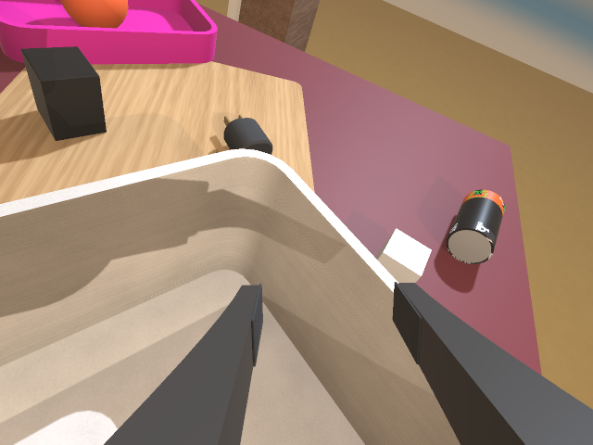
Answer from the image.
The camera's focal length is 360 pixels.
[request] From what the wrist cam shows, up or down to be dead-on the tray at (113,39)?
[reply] Up, as the camera sees it.
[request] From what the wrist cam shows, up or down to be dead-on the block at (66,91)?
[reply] Up, as the camera sees it.
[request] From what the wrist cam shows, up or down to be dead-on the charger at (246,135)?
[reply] Up, as the camera sees it.
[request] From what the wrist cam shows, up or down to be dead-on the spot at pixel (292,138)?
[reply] Up, as the camera sees it.
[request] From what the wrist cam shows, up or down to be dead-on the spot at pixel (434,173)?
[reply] Up, as the camera sees it.
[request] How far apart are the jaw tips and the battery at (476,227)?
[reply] 7.7 inches from the fingertips.
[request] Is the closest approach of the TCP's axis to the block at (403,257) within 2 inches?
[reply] no
